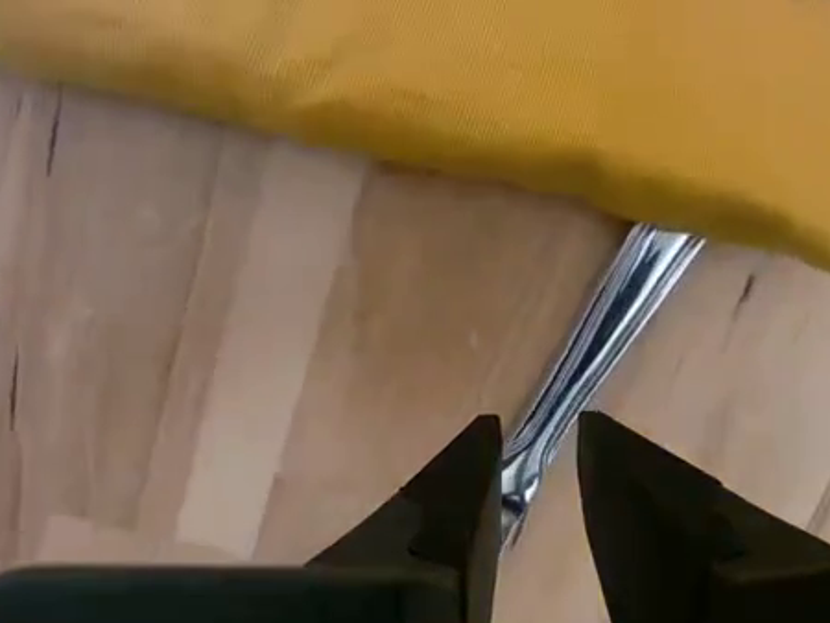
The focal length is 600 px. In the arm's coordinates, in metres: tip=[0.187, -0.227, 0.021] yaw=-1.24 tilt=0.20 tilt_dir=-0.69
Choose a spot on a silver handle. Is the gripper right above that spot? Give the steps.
Silver handle: at (600, 349)
Spot straight below the gripper: (501, 380)
Offset right in the picture: about 0.021 m
Offset up in the picture: about 0.010 m
Picture right, in the arm's axes = (cos(yaw), sin(yaw)) = (cos(-1.24), sin(-1.24)) = (0.325, -0.946)
Picture up, in the arm's axes = (-sin(yaw), cos(yaw)) = (0.946, 0.325)
Move = offset right * picture right + offset up * picture up = 0.021 * (0.325, -0.946) + 0.010 * (0.946, 0.325) = (0.016, -0.017) m
Target = tip + move = (0.187, -0.227) + (0.016, -0.017) = (0.203, -0.244) m
Length of the move = sqrt(0.016^2 + (-0.017)^2) = 0.023 m
Lined up (within 0.02 m)? 0.023 >= 0.02, so no
